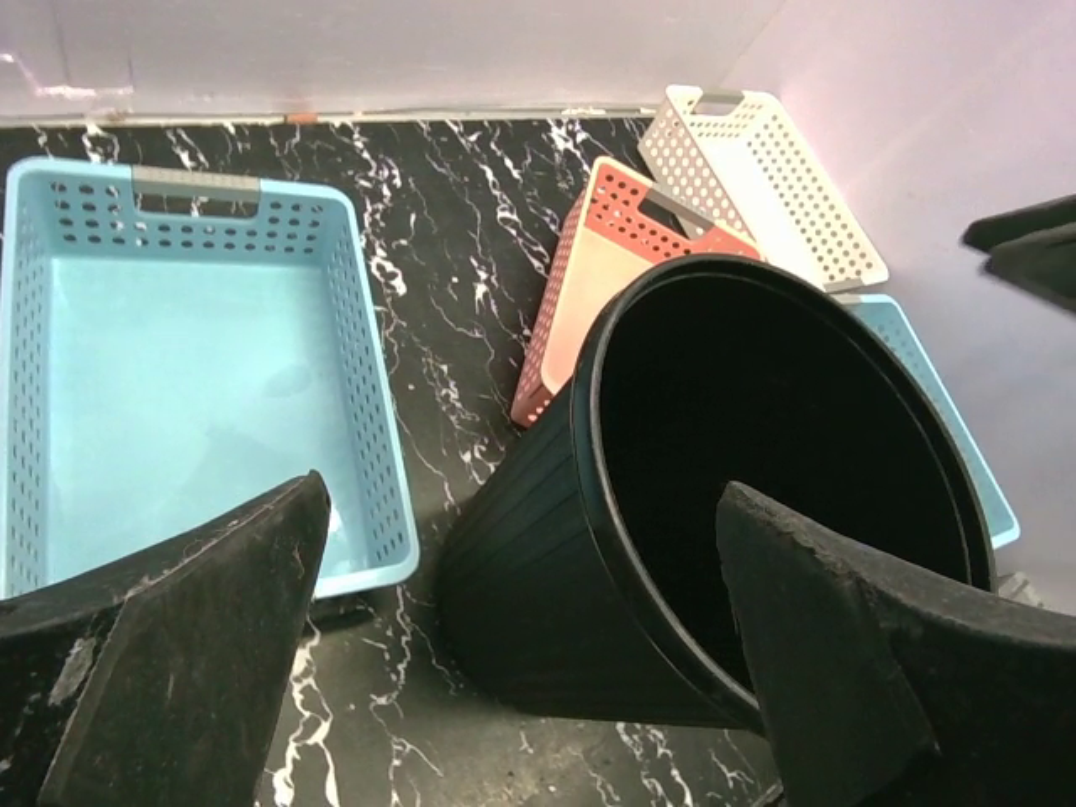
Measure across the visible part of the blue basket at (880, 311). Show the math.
Actual span ≈ 29.9 cm
Edges: (865, 294), (1016, 539)
Span in pixels = √((1016 - 865)² + (539 - 294)²) = 288 px
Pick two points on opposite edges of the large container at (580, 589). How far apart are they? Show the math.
Actual span ≈ 32.9 cm
Edges: (456, 651), (909, 375)
Span in pixels = √((909 - 456)² + (651 - 375)²) = 530 px
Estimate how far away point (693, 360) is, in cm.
40.9
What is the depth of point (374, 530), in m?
0.454
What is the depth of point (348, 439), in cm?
49.7
